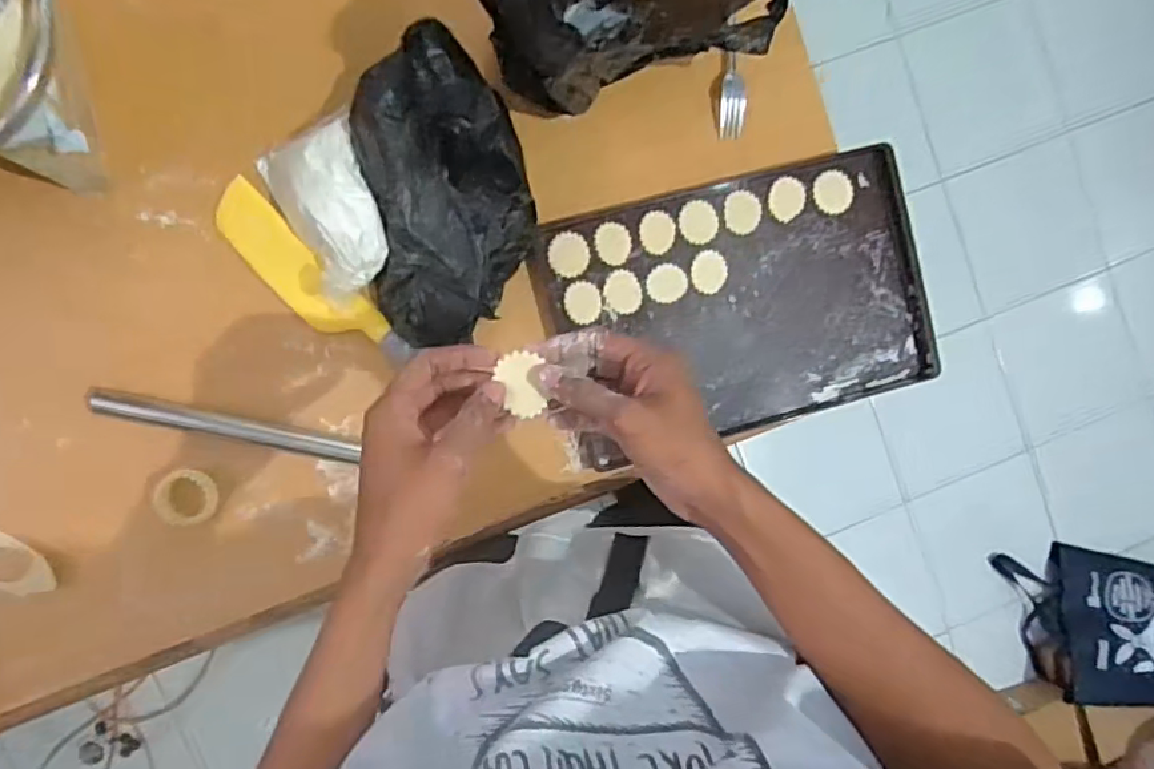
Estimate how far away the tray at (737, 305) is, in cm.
74.6
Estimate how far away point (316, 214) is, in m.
0.643
